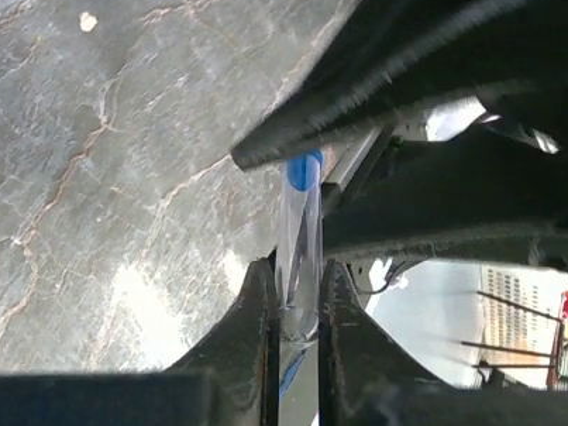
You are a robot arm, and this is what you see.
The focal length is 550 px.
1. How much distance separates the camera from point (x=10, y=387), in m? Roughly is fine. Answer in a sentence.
The estimated depth of point (x=10, y=387) from the camera is 0.04 metres.
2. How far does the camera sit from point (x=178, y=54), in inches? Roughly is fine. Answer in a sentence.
Point (x=178, y=54) has a depth from the camera of 9 inches.
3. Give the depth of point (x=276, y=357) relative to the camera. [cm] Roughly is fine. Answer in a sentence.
In this image, the depth of point (x=276, y=357) is roughly 9 centimetres.
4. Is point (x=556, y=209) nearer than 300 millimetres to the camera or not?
yep
